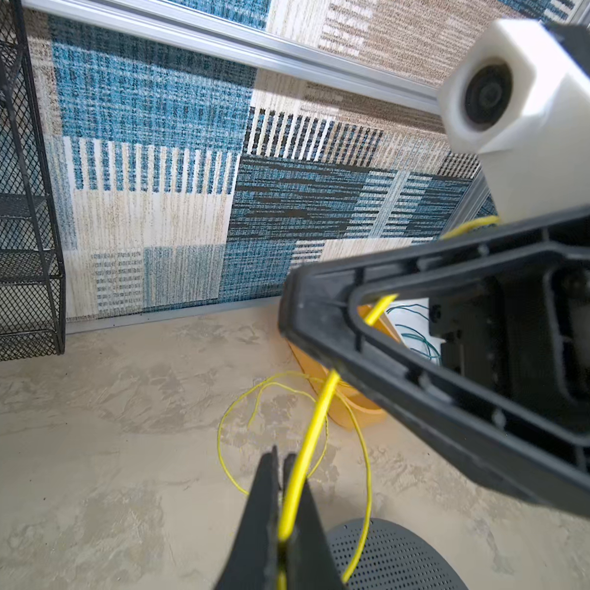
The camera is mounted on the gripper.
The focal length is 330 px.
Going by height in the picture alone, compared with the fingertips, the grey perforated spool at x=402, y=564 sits lower.
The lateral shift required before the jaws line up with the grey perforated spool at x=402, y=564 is 0.116 m to the right.
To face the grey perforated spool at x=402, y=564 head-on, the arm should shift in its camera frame down.
